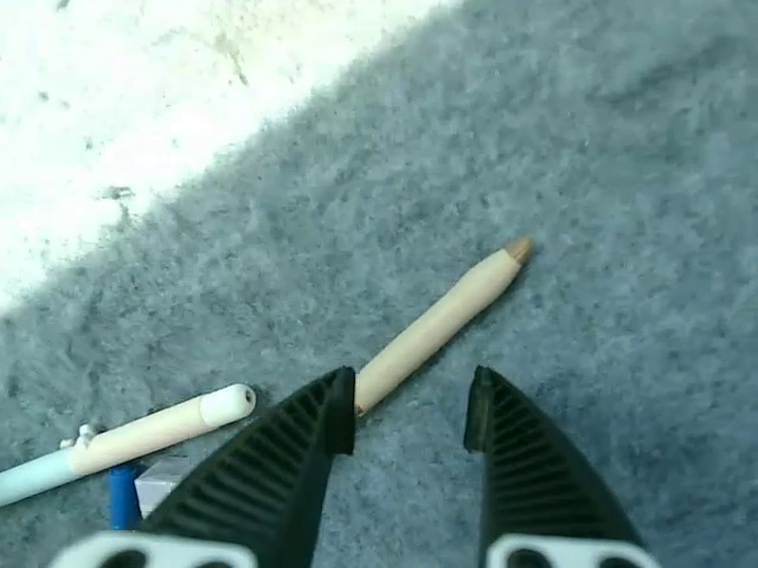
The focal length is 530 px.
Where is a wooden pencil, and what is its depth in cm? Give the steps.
Position in the image: (445, 318)
Edges: (429, 309), (452, 335)
Apparent size = √((452 − 429)² + (335 − 309)²) = 35 px
Actual size ≈ 1.0 cm
Depth = focal length × actual size / apparent size = 530 × 1.0 / 35 = 15.1 cm
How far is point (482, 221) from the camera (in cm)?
15.3
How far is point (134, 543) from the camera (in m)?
0.071
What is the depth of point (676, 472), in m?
0.160
